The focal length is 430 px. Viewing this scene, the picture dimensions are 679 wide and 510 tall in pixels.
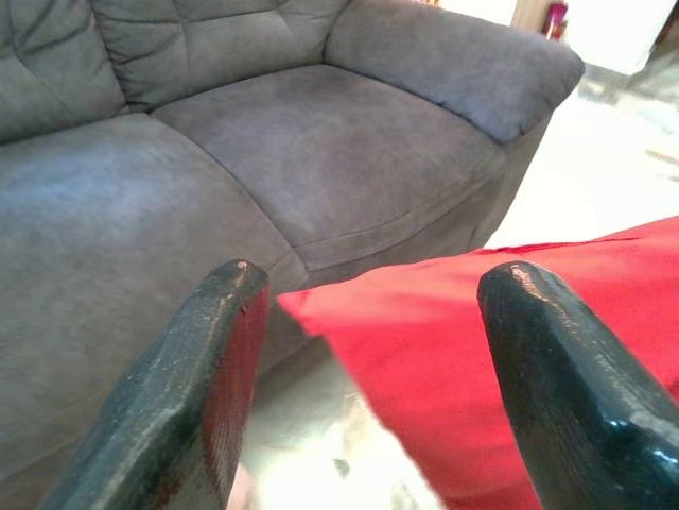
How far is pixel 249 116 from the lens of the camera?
2.566 ft

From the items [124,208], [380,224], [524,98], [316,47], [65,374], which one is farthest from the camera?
[316,47]

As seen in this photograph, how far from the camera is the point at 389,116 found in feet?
2.631

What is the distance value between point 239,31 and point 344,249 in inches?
22.48

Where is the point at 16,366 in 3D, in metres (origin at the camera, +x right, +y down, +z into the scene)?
(-0.325, 0.115, 0.423)

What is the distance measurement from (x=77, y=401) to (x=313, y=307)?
11.93 inches

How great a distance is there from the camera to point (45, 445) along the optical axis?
1.403ft

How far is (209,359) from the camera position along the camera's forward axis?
0.062 meters

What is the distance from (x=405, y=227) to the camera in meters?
0.710

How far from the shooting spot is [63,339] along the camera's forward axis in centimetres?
44.6

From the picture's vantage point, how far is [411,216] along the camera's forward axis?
2.339 ft

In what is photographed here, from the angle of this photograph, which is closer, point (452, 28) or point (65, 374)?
point (65, 374)

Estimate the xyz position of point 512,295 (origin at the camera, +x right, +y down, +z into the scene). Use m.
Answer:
(0.034, 0.009, 0.085)

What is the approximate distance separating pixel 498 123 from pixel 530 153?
0.178 metres

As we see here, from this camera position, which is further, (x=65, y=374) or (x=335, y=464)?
(x=335, y=464)

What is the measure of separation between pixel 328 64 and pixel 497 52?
402 millimetres

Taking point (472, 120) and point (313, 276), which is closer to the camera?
point (313, 276)

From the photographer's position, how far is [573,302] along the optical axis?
0.075m

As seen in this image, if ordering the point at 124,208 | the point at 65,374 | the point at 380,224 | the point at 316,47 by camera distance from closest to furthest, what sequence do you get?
the point at 65,374 < the point at 124,208 < the point at 380,224 < the point at 316,47

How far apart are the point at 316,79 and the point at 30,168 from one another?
561 millimetres

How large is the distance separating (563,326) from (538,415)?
0.017 metres

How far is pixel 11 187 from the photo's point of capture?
58.7cm

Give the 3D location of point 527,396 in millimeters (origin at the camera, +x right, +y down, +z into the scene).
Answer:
(34, 26, 77)
